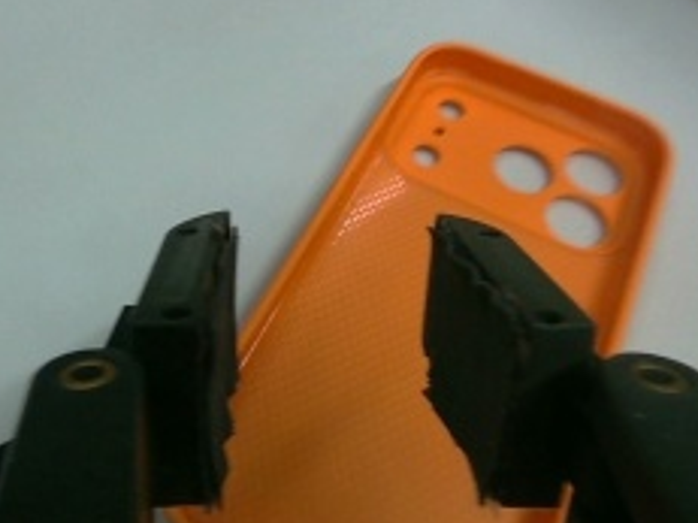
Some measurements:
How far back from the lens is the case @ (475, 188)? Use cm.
Approximately 18.3 centimeters
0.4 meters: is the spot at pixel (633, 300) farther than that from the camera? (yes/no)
No
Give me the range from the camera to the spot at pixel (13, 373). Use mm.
Approximately 138 millimeters
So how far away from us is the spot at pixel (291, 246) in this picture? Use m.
Approximately 0.166 meters
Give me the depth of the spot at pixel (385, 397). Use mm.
Approximately 149 millimeters
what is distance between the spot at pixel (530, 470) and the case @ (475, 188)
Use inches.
Approximately 4.4 inches
